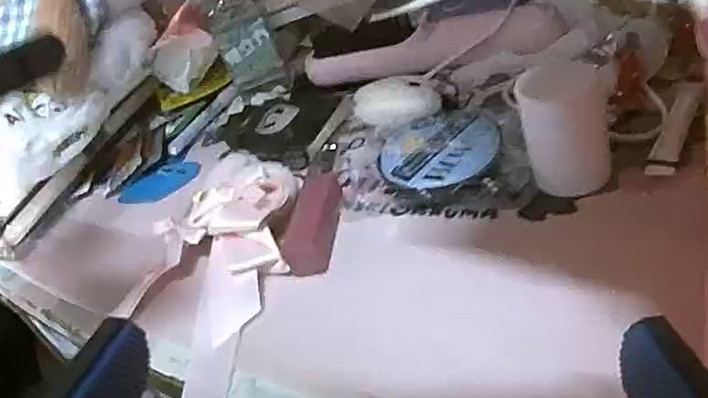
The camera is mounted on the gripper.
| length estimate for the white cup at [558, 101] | 61mm |
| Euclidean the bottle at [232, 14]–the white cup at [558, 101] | 307mm |
